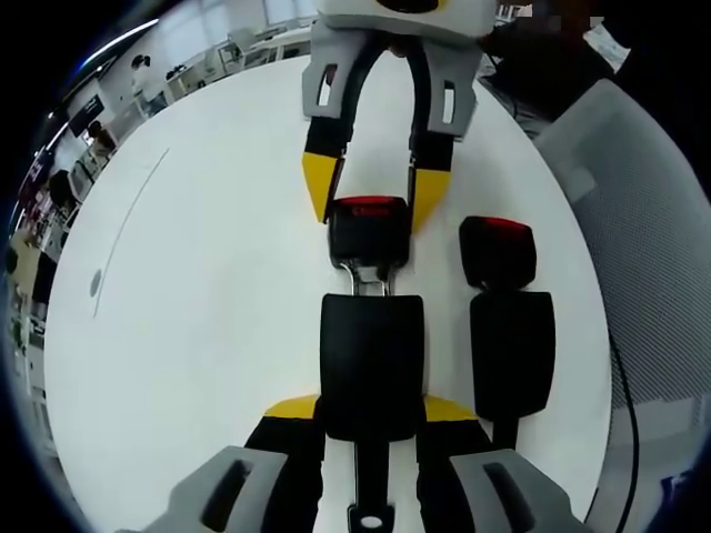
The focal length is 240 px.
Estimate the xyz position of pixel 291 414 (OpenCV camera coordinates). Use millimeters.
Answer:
(-32, 55, 86)

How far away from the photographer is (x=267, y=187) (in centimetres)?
18.7

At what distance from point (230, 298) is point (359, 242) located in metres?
0.10

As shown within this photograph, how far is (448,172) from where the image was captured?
12.7 cm

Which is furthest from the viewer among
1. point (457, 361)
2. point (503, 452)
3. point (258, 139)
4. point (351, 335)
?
point (258, 139)

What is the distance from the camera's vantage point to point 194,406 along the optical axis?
12.1 centimetres

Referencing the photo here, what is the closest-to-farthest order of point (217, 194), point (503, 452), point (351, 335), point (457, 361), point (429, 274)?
point (503, 452), point (351, 335), point (457, 361), point (429, 274), point (217, 194)

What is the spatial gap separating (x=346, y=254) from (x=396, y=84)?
32.5 centimetres

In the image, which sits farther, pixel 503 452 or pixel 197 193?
pixel 197 193

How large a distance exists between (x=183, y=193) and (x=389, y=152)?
22.9 cm

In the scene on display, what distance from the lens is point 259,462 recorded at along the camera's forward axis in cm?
5.2

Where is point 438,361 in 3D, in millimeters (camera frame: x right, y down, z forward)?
(45, 48, 136)

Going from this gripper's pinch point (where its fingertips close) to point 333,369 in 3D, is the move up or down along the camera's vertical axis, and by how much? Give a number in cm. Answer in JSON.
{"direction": "up", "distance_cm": 2.0}

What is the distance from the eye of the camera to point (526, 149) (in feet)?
0.71

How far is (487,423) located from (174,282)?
263 millimetres

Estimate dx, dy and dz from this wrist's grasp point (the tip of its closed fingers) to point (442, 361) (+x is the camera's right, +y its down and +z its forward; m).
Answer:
(0.044, -0.010, 0.020)

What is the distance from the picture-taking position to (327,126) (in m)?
0.12

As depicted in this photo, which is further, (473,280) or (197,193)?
(197,193)

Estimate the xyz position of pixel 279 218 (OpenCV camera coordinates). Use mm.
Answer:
(-69, -52, 173)

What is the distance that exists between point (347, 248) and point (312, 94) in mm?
101

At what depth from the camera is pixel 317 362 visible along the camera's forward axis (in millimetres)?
136

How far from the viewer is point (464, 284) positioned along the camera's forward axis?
15.3cm

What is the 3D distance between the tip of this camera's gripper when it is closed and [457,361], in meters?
0.06

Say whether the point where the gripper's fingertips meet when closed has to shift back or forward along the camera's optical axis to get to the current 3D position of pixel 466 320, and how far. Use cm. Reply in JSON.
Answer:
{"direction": "forward", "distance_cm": 2.9}

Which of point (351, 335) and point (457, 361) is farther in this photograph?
point (457, 361)

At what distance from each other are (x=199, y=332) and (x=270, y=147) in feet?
0.65

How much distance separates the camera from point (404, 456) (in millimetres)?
115
